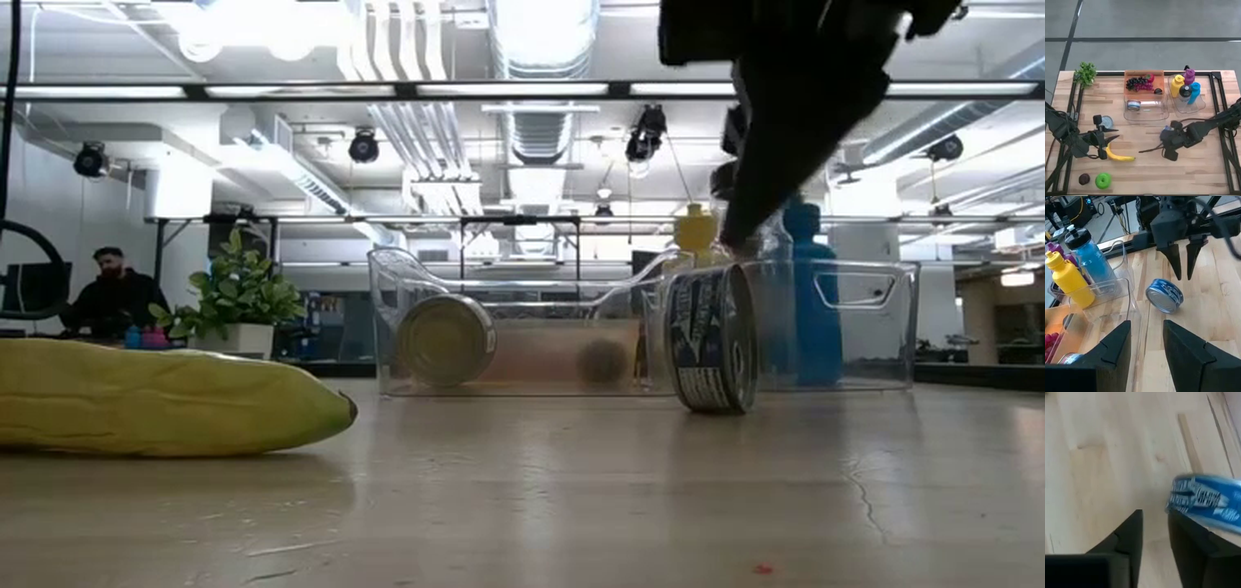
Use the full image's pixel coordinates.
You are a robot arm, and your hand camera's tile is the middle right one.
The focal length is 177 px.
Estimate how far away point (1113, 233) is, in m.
3.529
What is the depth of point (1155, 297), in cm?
39.8
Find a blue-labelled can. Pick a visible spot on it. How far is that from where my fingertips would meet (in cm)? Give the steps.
Where the fingertips would meet: at (1148, 326), depth ≈ 11.0 cm
Blue-labelled can: at (1164, 296), depth ≈ 37.5 cm
Ahead = object depth − fingertip depth = 37.5 − 11.0 = 26.5 cm
Right of the fingertips ≈ 6.0 cm
Down from the fingertips ≈ -1.7 cm
Total distance = √(ahead² + right² + down²) = √(26.5² + 6.0² + (-1.7)²) = 27.2 cm
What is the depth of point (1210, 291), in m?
0.426
